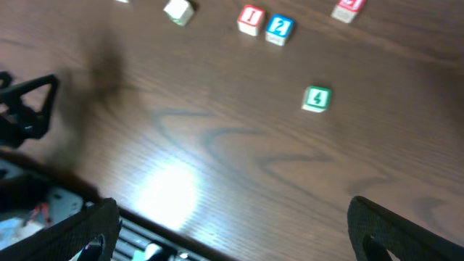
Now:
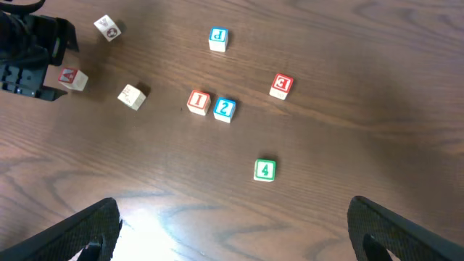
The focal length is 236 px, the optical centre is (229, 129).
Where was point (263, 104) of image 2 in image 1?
[323, 27]
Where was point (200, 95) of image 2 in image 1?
[253, 10]
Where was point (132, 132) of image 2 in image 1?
[178, 50]
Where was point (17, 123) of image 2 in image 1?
[69, 34]
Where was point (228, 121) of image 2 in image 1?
[281, 44]
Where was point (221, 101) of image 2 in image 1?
[276, 19]
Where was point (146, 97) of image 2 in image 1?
[194, 12]
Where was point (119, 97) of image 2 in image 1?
[165, 9]
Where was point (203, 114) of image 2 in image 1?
[254, 34]
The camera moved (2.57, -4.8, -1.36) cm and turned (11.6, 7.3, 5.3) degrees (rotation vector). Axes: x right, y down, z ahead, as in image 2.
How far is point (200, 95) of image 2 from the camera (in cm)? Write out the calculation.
Match in image 1: (253, 10)
Lens distortion: small
With the camera's turn undone = (253, 10) rotated by (-11.6, -7.3, -5.3) degrees = (214, 65)
Shift in y = 65 - 95 = -30 px
Pixels from centre = 65 - 129 = -64 px
Depth = (focal length * move down - pixels from centre * move ahead) / shift = (236 * (-4.8) - (-64) * (-1.36)) / (-30) = (-1132.8 - 87.04) / (-30) = -1219.84 / (-30) = 40.7 cm
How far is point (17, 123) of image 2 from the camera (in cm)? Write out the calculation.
Match in image 1: (69, 34)
Lens distortion: small
With the camera's turn undone = (69, 34) rotated by (-11.6, -7.3, -5.3) degrees = (25, 96)
Shift in y = 96 - 123 = -27 px
Pixels from centre = 96 - 129 = -33 px
Depth = (focal length * move down - pixels from centre * move ahead) / shift = (236 * (-4.8) - (-33) * (-1.36)) / (-27) = (-1132.8 - 44.88) / (-27) = -1177.68 / (-27) = 43.6 cm
